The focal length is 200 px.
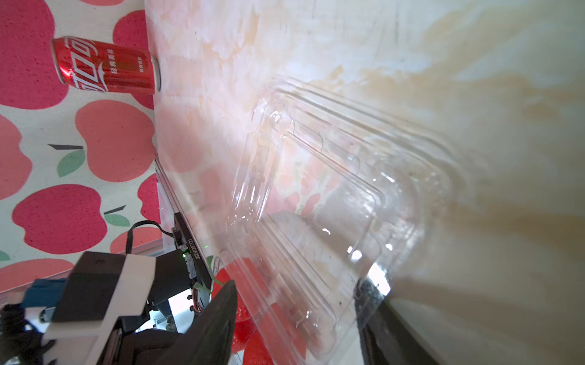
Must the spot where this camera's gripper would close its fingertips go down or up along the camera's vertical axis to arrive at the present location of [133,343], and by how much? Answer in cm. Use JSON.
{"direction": "down", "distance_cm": 5.2}

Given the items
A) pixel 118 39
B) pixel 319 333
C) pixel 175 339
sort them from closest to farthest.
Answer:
pixel 319 333 → pixel 175 339 → pixel 118 39

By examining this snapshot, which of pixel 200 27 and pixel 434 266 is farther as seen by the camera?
pixel 200 27

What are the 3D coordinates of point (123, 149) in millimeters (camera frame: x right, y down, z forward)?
(-397, -63, 480)

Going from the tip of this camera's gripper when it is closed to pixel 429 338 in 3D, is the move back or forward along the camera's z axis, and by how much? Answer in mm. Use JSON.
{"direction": "back", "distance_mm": 19}

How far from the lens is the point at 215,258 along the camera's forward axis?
0.24 m

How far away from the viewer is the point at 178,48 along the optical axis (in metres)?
0.24

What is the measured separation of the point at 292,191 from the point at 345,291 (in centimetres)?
5.6

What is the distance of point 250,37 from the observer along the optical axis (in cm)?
13.3

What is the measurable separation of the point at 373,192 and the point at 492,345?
0.06 meters

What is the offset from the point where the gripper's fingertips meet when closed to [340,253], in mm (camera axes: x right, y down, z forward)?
(23, -16, 6)

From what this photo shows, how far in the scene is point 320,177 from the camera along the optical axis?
0.343 ft

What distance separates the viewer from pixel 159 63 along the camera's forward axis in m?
0.33

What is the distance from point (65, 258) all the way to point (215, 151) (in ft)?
2.04

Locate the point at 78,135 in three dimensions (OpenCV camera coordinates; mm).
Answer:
(-442, -83, 422)

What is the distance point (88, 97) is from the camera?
0.41 meters

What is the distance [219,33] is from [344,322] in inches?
8.07

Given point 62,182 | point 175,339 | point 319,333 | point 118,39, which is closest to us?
point 319,333

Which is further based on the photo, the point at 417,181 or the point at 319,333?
the point at 319,333

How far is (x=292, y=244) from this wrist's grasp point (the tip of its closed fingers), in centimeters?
3.6

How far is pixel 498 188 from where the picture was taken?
0.06 m

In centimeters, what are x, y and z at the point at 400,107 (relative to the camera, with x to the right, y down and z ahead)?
(3.8, -2.4, 7.3)

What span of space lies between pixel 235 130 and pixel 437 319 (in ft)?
0.52

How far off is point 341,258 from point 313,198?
0.03 m

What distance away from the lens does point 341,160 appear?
9.4 centimetres

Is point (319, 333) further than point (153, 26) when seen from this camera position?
No

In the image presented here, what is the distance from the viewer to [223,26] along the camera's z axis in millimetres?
156
